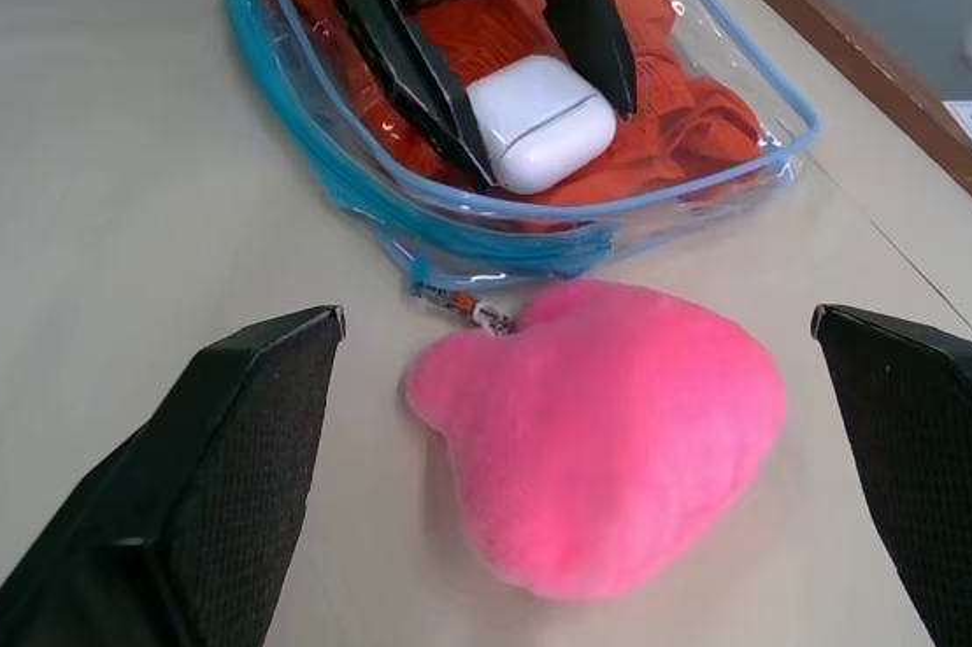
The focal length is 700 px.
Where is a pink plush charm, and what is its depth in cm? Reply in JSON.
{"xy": [606, 428], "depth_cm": 15.5}
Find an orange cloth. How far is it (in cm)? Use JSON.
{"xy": [692, 130], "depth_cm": 26.9}
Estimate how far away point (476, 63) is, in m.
0.26
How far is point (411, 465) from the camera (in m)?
0.20
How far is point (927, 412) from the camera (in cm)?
7.5
